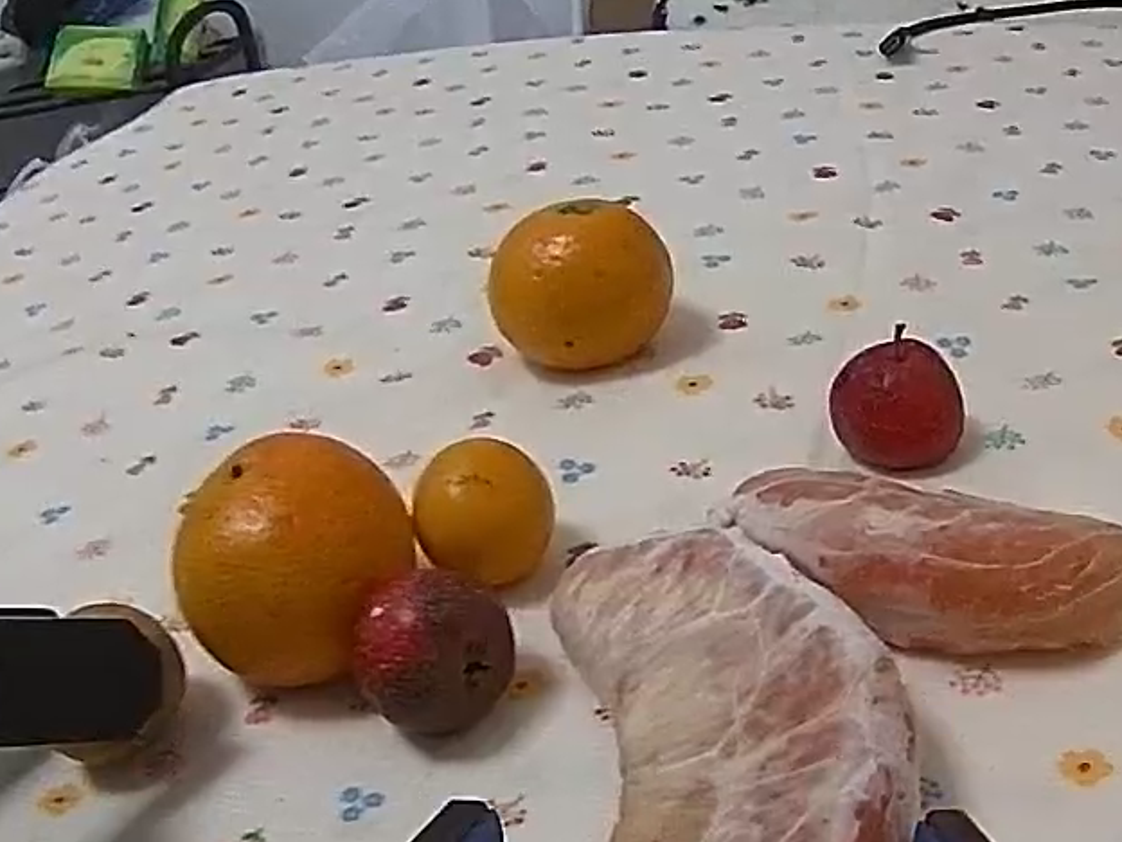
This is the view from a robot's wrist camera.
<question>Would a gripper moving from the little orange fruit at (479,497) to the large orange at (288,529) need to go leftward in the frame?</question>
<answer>yes</answer>
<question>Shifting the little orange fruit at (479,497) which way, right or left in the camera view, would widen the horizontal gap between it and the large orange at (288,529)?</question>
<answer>right</answer>
